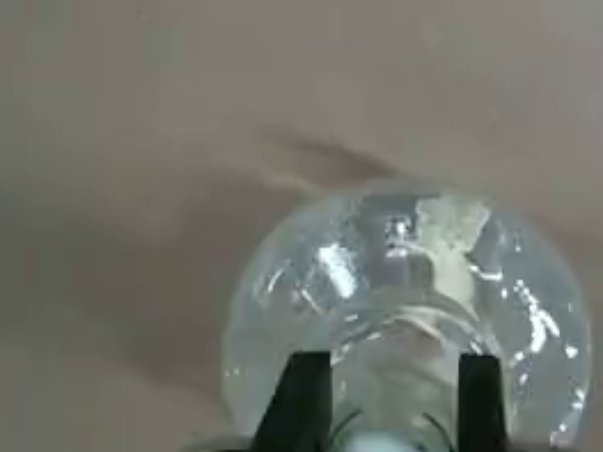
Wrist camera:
**Question:** At what distance from the camera does pixel <99, 248> appear?
**Answer:** 0.238 m

**Question:** At what distance from the camera does the alcohol lamp at pixel <406, 317> appear?
**Answer:** 0.171 m

**Question:** At what distance from the camera does pixel <232, 407> appear?
**Answer:** 0.203 m

**Question:** At what distance from the camera does pixel <124, 446> appear?
**Answer:** 0.251 m

**Question:** At what distance from the camera does pixel <588, 72> appear?
**Answer:** 0.228 m

**Question:** At what distance from the camera does pixel <19, 33> appear?
**Answer:** 0.224 m

**Question:** Tell me if pixel <285, 184> is beyond 0.13 m from the camera. True or false?
**Answer:** True

**Question:** How far from the camera would you say pixel <26, 200> is?
**Answer:** 0.234 m

